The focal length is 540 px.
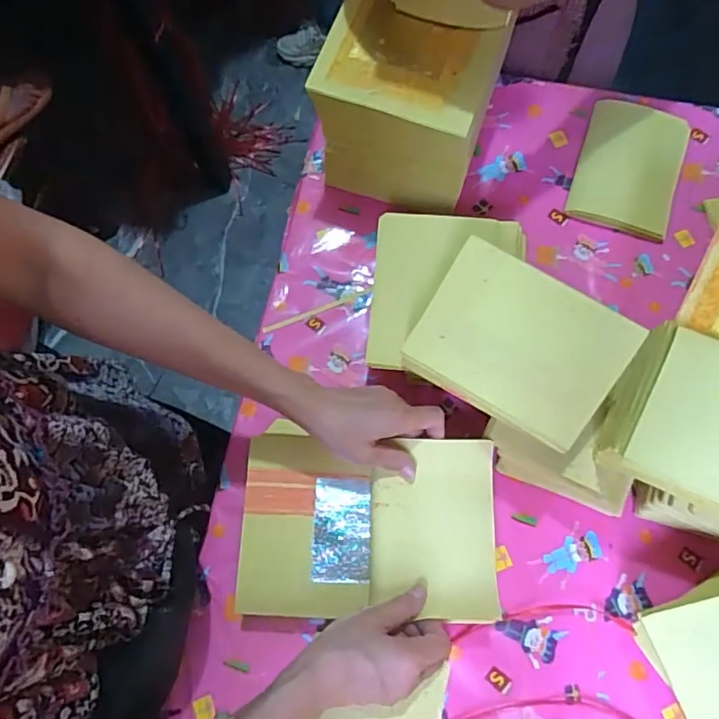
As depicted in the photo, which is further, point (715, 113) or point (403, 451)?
point (715, 113)

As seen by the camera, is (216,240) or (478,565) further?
(216,240)

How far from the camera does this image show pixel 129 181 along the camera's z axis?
4.989 feet

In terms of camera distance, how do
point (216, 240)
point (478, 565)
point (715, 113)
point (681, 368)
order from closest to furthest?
1. point (681, 368)
2. point (478, 565)
3. point (715, 113)
4. point (216, 240)

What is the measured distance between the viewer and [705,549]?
532mm

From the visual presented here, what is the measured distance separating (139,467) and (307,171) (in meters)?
0.406

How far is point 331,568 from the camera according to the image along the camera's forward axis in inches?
19.71

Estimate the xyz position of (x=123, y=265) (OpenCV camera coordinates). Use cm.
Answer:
(-16.5, -6.6, 38.7)

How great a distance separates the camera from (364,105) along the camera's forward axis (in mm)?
507

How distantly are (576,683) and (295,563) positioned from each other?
290 mm

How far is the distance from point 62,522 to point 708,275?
49.8cm

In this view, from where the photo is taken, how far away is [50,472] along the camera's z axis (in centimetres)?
33.1

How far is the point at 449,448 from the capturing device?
510 millimetres

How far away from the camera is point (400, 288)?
55.7 cm

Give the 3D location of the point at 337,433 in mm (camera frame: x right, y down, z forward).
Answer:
(-18, 64, 466)

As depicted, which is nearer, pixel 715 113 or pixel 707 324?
pixel 707 324

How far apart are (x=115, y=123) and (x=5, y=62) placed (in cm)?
24.7

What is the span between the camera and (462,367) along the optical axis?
0.461 metres

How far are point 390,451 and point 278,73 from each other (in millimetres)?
1489

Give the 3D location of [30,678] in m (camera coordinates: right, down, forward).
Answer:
(-0.187, 0.182, 0.315)

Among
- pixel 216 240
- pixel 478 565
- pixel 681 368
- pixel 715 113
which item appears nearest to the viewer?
pixel 681 368

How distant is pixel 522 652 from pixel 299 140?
1.419 m

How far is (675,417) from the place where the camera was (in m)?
0.425
